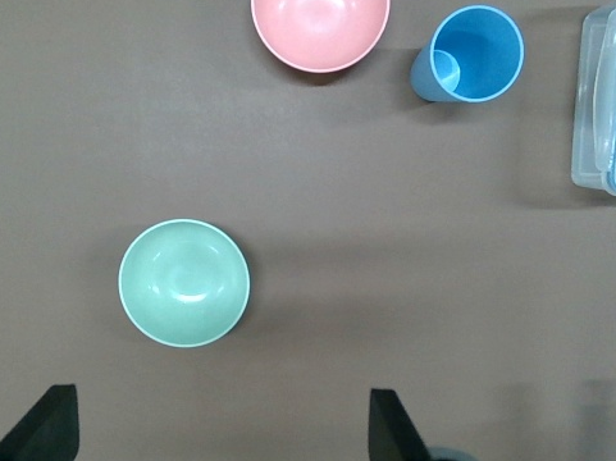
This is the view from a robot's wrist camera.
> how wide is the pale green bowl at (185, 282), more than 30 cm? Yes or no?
no
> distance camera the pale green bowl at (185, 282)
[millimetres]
555 mm
